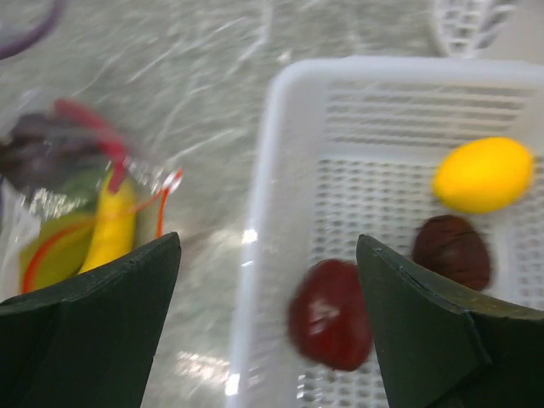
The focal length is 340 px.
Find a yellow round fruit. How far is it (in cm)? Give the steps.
Location: (486, 173)
Edge pixels: (472, 142), (495, 210)
Apparent size = sqrt((495 - 472)^2 + (210 - 142)^2) = 72 px
Physical size: about 6.2 cm
Depth = focal length * physical size / apparent size = 340 * 6.2 / 72 = 29.3 cm
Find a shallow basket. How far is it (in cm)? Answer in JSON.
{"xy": [358, 129], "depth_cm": 33.0}
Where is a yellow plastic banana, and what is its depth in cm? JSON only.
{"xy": [112, 241], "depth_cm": 32.3}
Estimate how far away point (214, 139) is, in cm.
38.3
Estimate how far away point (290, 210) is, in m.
0.29
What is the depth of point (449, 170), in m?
0.29
